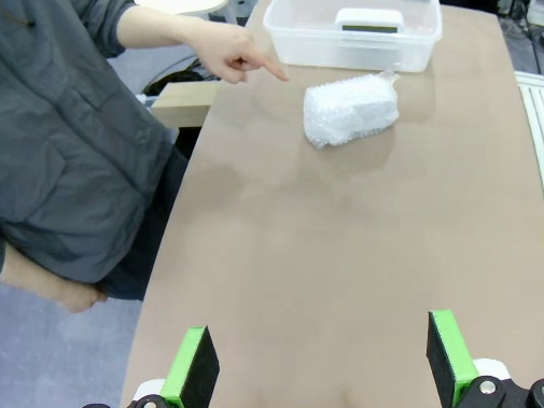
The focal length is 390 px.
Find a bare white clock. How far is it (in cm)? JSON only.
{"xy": [370, 20], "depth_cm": 69.5}
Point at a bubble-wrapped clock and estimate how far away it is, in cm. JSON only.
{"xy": [349, 111], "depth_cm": 57.8}
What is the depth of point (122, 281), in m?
0.789
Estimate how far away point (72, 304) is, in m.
0.678
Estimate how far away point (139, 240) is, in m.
0.785
